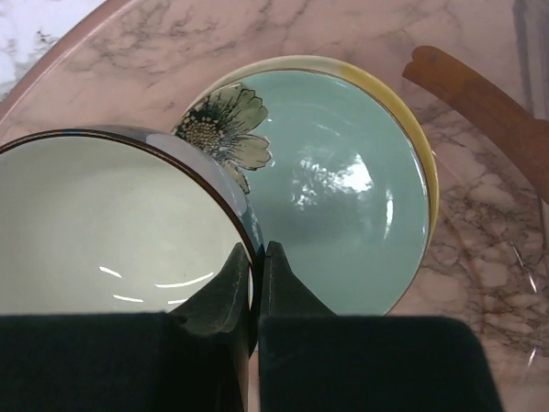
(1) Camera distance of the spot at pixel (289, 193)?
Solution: About 0.26 metres.
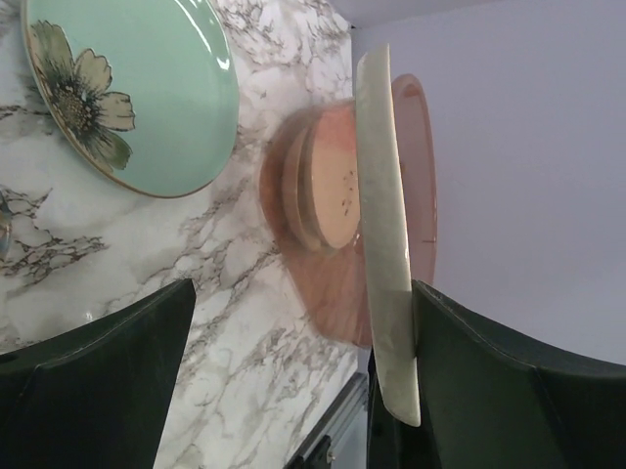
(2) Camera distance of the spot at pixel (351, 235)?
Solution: About 0.62 metres.
